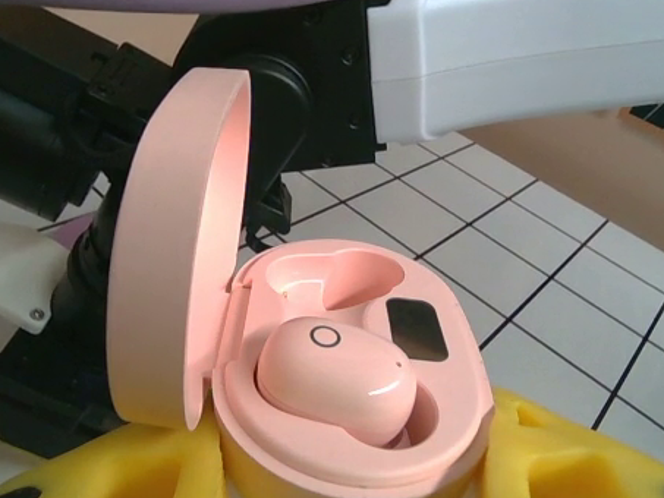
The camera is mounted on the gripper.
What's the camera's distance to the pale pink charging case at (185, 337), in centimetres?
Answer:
6.5
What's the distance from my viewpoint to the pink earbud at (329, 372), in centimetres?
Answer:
7.3
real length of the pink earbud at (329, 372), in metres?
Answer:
0.021
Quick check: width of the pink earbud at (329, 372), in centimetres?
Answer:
1.4
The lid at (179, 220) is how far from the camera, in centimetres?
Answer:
6.4
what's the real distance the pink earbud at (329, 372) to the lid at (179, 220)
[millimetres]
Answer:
27
